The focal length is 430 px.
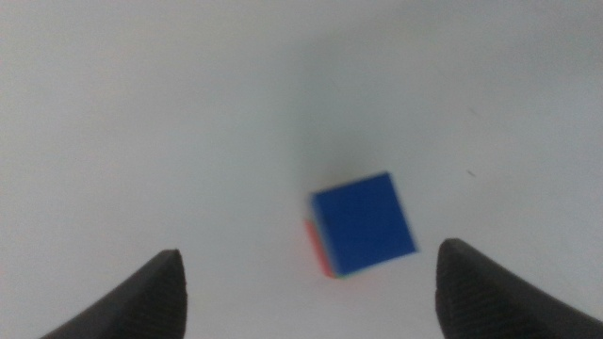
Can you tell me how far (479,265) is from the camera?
0.10m

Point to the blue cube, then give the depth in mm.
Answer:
(364,224), 267 mm

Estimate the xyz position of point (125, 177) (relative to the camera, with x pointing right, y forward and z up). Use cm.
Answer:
(-15.8, 38.7, -0.7)

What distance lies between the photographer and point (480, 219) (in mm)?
399

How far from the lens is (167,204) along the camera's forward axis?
0.39 meters

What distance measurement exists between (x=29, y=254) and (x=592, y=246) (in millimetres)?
507

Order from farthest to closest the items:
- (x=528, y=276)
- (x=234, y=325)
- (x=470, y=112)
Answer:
(x=470, y=112) > (x=528, y=276) > (x=234, y=325)

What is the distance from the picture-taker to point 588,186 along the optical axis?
412mm

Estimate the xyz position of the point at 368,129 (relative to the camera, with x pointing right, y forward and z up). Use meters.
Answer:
(0.065, 0.412, 0.039)

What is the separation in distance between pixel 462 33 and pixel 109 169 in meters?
0.37

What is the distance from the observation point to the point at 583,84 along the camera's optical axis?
0.43 m

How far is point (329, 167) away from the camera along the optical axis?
0.40 metres

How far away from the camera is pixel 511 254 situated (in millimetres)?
395

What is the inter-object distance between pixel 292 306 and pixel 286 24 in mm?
269

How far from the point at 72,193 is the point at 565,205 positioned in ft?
1.49

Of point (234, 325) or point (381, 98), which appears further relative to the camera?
point (381, 98)

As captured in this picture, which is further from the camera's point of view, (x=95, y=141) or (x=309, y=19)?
(x=309, y=19)

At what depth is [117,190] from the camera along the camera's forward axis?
384 millimetres
